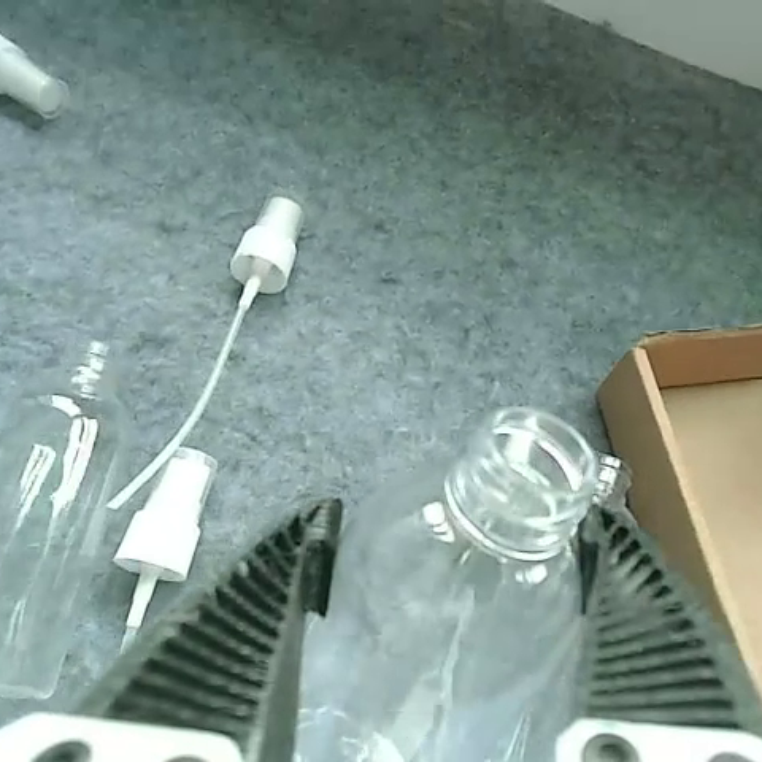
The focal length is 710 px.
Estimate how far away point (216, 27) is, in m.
0.358
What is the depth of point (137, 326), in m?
0.278
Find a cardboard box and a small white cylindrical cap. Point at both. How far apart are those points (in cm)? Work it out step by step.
Cardboard box: at (713, 413), depth ≈ 30.4 cm
Small white cylindrical cap: at (269, 242), depth ≈ 28.1 cm
Difference across the image ≈ 19.6 cm
Depth difference = 30.4 - 28.1 = 2.3 cm
Total distance = √(difference across the image² + depth difference²) = √(19.6² + 2.3²) = 19.7 cm
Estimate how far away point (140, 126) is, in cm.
32.2
